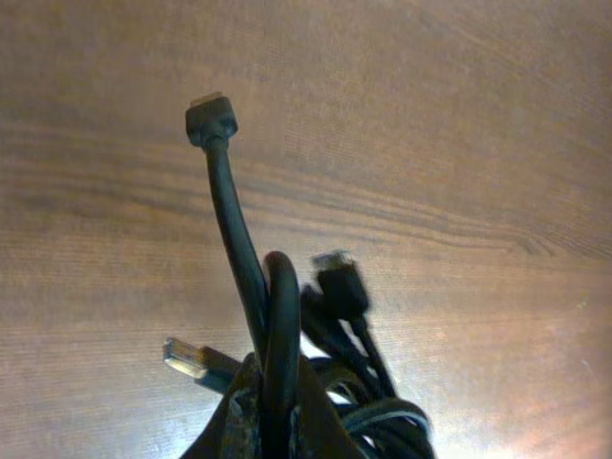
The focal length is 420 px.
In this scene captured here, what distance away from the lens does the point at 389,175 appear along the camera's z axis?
0.32 meters

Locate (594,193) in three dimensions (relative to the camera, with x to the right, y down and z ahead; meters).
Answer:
(0.365, -0.046, 0.538)

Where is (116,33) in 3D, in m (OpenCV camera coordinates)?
(-0.093, -0.096, 0.197)

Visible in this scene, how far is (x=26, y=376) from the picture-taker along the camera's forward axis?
0.621ft

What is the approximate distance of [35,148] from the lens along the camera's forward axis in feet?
0.60

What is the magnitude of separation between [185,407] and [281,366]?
0.19 meters

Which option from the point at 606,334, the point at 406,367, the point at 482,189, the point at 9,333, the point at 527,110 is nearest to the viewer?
the point at 9,333

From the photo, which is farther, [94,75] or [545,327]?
[545,327]

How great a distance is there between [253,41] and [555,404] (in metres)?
0.56

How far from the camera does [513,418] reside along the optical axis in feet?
1.56

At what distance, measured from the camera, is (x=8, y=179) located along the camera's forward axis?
177mm

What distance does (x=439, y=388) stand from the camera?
1.264 ft

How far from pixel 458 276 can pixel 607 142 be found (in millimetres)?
333

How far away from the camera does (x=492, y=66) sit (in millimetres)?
382

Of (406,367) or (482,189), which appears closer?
(406,367)

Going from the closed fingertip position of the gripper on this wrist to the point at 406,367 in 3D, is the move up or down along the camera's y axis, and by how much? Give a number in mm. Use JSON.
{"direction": "down", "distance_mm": 83}

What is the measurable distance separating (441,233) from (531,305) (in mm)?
189

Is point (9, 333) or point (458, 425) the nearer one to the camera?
point (9, 333)

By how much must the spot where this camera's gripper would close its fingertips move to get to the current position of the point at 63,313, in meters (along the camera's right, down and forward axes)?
(-0.113, 0.007, 0.101)

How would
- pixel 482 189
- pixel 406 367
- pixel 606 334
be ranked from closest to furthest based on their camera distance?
1. pixel 406 367
2. pixel 482 189
3. pixel 606 334

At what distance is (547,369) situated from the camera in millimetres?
513

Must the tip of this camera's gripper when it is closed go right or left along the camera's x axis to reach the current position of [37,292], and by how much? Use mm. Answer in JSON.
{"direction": "left", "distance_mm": 121}

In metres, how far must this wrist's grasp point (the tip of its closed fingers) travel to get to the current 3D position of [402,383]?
0.29

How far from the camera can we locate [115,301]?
210mm

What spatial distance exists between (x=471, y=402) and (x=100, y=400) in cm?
35.4

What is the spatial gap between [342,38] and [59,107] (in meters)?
0.18

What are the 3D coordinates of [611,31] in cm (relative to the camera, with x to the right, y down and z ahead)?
(37.1, -24.1, 51.9)
